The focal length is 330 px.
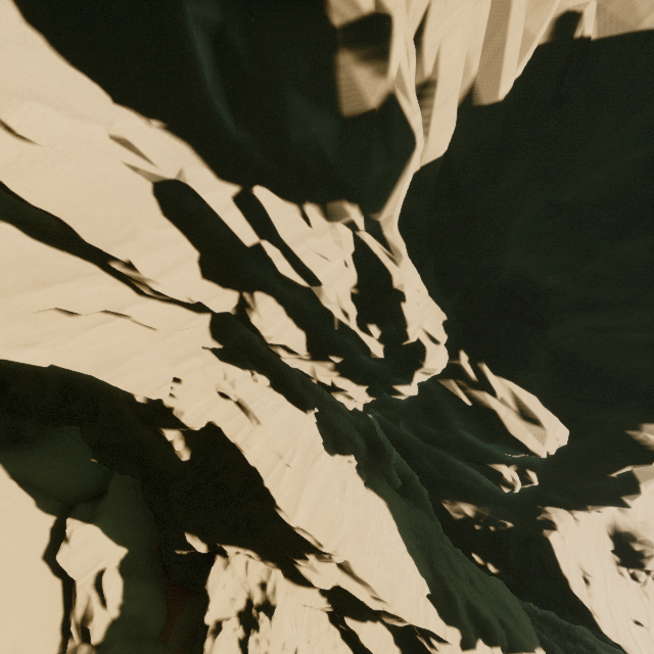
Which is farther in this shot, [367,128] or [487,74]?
[487,74]

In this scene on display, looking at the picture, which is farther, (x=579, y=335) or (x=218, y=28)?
(x=579, y=335)

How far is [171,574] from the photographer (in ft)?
49.0

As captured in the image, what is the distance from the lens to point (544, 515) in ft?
65.3

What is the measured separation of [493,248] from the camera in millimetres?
17438

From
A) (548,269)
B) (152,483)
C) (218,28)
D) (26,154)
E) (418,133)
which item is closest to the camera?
(26,154)

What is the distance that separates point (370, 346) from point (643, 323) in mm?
13736

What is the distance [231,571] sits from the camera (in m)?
13.9

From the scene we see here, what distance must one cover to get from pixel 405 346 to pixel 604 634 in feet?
57.6

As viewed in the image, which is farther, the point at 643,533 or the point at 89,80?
the point at 643,533

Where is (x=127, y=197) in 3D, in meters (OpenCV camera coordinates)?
(-5.09, -3.30, 8.34)

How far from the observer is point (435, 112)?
9.84 m

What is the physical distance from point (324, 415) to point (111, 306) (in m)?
13.9

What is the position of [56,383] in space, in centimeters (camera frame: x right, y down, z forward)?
(-1041, 218, 1259)

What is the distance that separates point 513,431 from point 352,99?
15250 mm

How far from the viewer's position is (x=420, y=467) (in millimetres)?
25516

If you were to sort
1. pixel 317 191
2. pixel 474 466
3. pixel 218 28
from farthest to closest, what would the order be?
pixel 474 466 → pixel 317 191 → pixel 218 28

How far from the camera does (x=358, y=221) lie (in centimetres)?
1173

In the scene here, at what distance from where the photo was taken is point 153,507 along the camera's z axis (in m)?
15.2

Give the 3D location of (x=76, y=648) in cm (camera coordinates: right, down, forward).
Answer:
(-903, 1157, 1177)

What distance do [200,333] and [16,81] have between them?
24.8ft

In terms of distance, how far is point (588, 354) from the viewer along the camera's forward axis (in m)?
17.6

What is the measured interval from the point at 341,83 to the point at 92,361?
8.82 m
